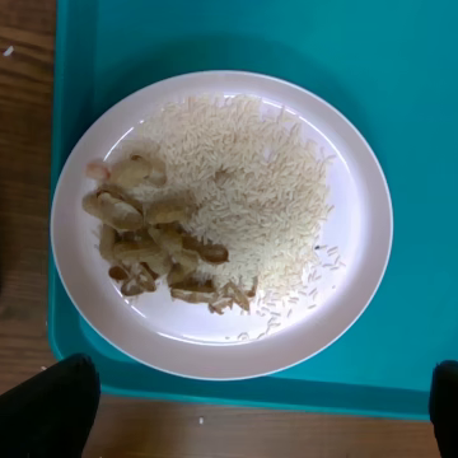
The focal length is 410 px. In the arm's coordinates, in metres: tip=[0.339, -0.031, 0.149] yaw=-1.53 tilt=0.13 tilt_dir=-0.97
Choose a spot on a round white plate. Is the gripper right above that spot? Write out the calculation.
Round white plate: at (197, 344)
Spot straight below the gripper: (236, 195)
Gap right in the picture ≈ -0.027 m
Gap up in the picture ≈ -0.103 m
Picture right, in the arm's axes = (cos(yaw), sin(yaw)) = (cos(-1.53), sin(-1.53)) = (0.041, -0.999)
Picture up, in the arm's axes = (-sin(yaw), cos(yaw)) = (0.999, 0.041)
Move = gap right × picture right + gap up × picture up = -0.027 × (0.041, -0.999) + (-0.103) × (0.999, 0.041) = (-0.104, 0.023) m
Target = tip + move = (0.339, -0.031) + (-0.104, 0.023) = (0.235, -0.008) m
Length of the move = √((-0.104)² + 0.023²) = 0.107 m
Lined up (within 0.02 m)? 0.107 ≥ 0.02, so no
